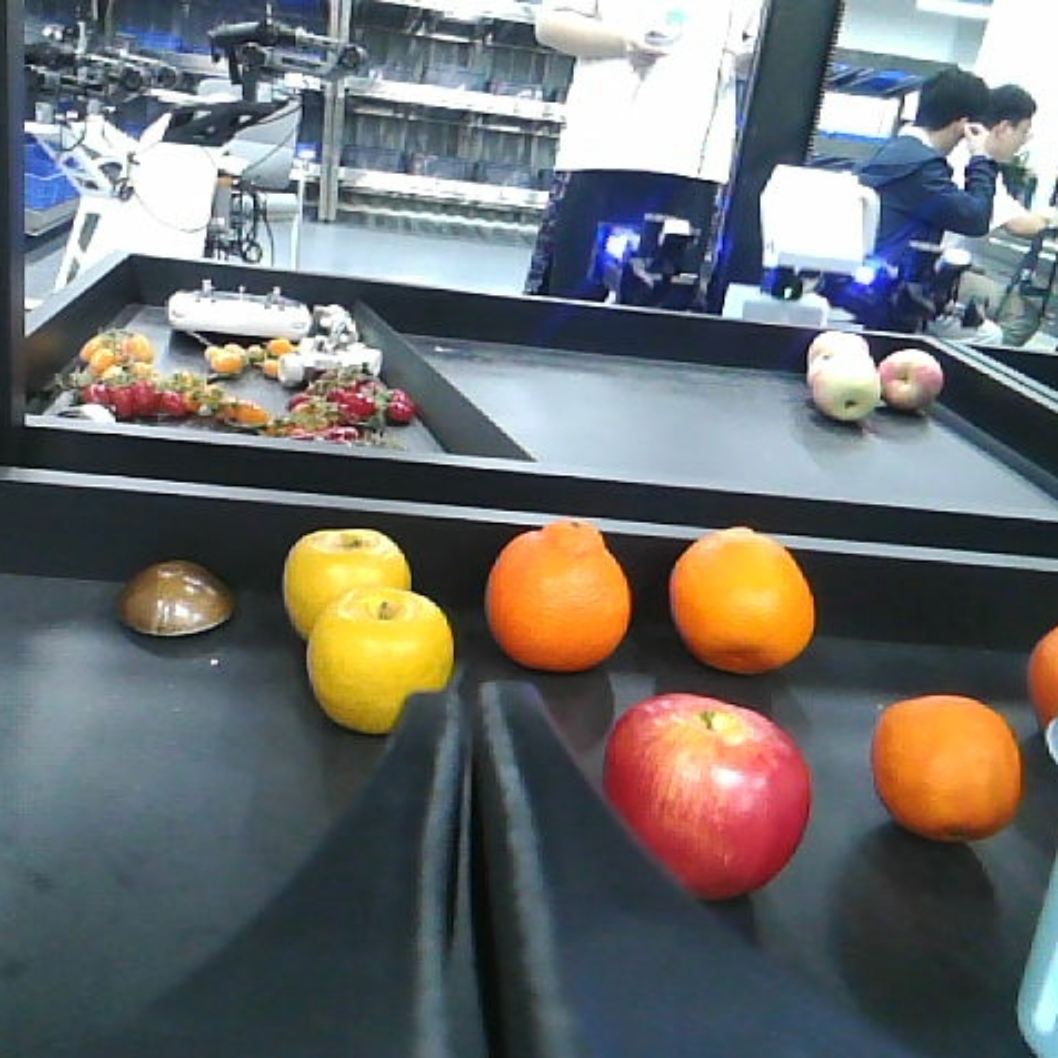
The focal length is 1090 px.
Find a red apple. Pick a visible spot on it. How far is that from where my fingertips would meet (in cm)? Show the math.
Where the fingertips would meet: at (479, 760), depth ≈ 12.0 cm
Red apple: at (912, 378), depth ≈ 143.6 cm
Ahead = object depth − fingertip depth = 143.6 − 12.0 = 131.6 cm
Right of the fingertips ≈ 56.5 cm
Down from the fingertips ≈ -17.0 cm
Distance = √(ahead² + right² + down²) = √(131.6² + 56.5² + (-17.0)²) = 144.2 cm
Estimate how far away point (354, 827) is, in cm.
8.7
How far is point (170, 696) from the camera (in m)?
0.622
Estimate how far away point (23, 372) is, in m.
0.793
